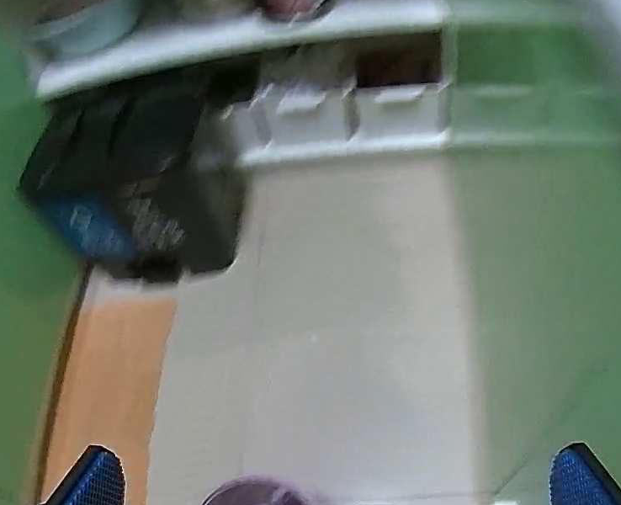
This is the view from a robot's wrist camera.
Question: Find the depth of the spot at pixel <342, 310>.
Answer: 106.9 cm.

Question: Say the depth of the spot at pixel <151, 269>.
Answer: 119.1 cm.

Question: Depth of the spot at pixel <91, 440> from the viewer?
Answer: 99.6 cm.

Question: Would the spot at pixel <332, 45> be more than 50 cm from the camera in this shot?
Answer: Yes.

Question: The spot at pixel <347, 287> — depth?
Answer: 109.8 cm.

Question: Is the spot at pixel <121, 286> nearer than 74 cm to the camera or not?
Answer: No.

